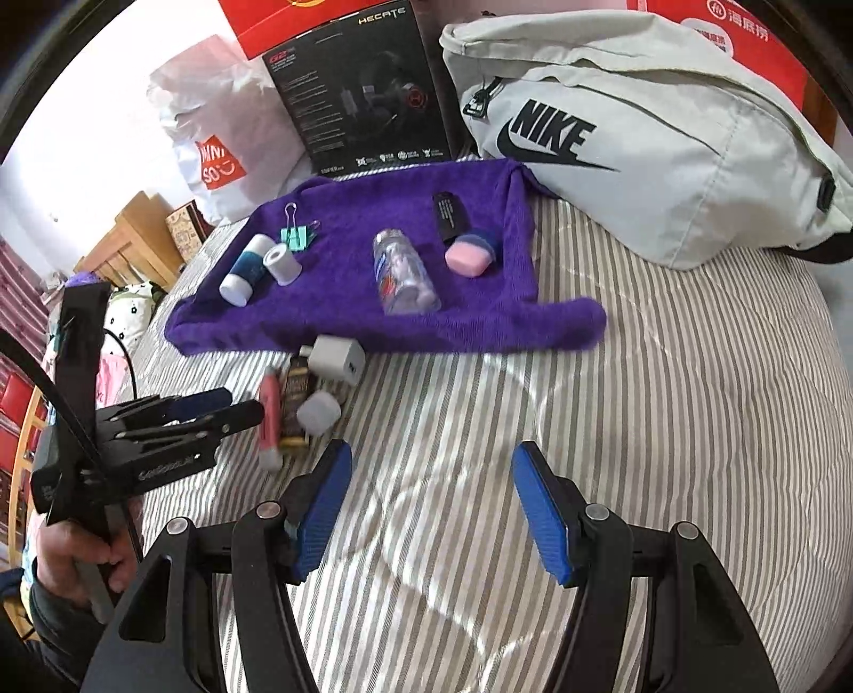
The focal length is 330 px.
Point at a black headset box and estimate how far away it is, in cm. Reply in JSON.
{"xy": [363, 91], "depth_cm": 29.1}
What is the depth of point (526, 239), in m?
0.212
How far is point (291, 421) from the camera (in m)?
0.209
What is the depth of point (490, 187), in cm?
28.4
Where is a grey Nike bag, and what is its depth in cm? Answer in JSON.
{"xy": [640, 160], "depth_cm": 16.2}
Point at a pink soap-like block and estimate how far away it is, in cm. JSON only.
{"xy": [468, 260], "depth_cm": 23.3}
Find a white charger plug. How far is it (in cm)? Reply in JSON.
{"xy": [334, 359], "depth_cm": 20.8}
